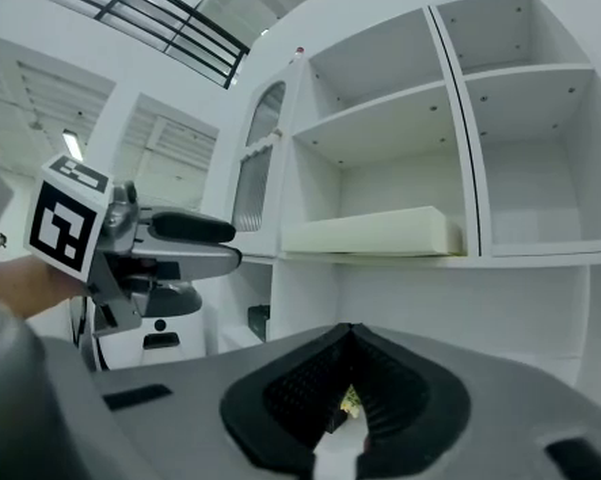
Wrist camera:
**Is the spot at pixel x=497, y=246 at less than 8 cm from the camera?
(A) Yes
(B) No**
(B) No

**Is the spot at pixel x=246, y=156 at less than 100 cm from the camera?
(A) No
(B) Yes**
(B) Yes

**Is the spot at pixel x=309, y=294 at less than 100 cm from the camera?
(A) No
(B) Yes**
(B) Yes

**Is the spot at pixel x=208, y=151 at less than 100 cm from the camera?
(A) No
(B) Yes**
(A) No

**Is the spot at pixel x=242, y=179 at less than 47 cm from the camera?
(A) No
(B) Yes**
(A) No

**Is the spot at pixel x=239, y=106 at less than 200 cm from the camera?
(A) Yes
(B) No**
(A) Yes

